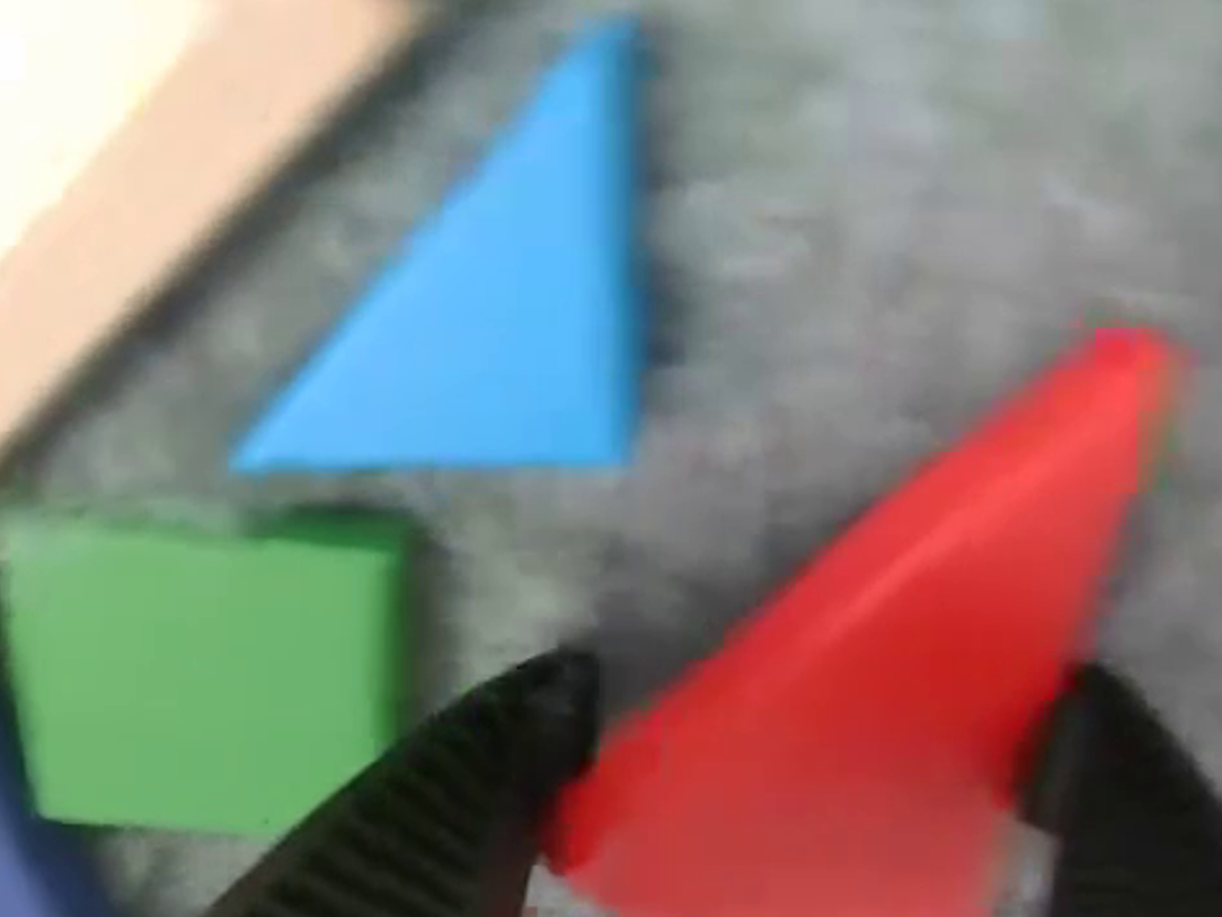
**distance the light blue triangle at (x=489, y=350) and the red triangle at (x=794, y=822)
Use inches. Leave out the unit.**
2.0

**Estimate the green square at (x=207, y=680)'s real width, not how big it looks in the image. Use inches. Leave out the unit.**
1.4

**Camera-to-red triangle at (x=794, y=822) range in inches? Leave out the unit.**
4.2

